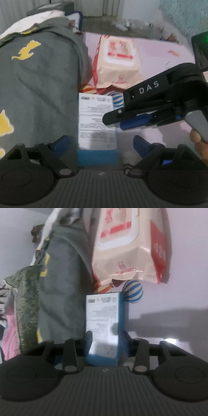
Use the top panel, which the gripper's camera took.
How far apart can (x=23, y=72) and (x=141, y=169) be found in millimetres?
209

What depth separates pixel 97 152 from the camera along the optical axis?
0.175m

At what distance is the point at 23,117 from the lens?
0.128 metres

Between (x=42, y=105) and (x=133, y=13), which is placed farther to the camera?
(x=133, y=13)

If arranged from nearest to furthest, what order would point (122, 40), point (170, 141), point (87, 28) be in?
point (170, 141)
point (122, 40)
point (87, 28)

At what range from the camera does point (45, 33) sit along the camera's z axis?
24.0 cm

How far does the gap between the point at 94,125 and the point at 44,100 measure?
0.296 feet

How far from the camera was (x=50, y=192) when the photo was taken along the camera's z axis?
3.9 centimetres

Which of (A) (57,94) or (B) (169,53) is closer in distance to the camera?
(A) (57,94)

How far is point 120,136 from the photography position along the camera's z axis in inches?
8.15

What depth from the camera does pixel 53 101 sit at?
0.536 ft

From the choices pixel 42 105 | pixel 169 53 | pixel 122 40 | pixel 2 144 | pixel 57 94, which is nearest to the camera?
pixel 2 144

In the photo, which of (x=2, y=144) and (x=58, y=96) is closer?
(x=2, y=144)

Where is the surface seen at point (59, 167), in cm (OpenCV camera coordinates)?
(-2.7, 3.8, 6.2)

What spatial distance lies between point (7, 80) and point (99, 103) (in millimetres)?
177

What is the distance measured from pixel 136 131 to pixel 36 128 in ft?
0.580

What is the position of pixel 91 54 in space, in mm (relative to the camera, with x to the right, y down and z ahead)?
(-34, -137, 311)

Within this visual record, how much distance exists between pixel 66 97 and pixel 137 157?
0.515ft

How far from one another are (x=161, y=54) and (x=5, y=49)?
53.7 cm

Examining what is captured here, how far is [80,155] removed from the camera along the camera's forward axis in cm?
16.5

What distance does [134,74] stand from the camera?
0.783 feet

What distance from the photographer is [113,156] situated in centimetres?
17.9

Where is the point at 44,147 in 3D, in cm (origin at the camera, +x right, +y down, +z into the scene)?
(-5.0, 3.6, 8.8)
